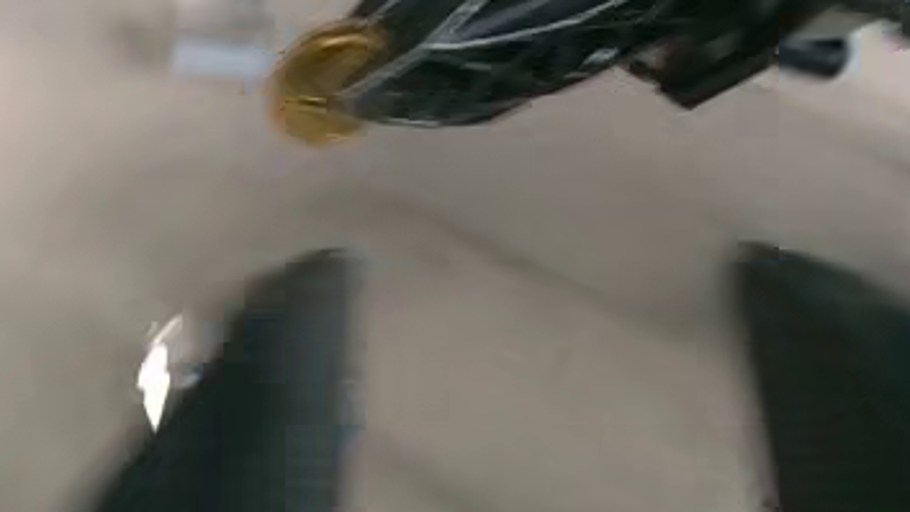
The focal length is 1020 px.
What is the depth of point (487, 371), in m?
0.250
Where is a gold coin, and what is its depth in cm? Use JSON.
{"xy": [314, 81], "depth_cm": 17.5}
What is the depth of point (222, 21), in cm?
31.6
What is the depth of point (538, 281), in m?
0.278
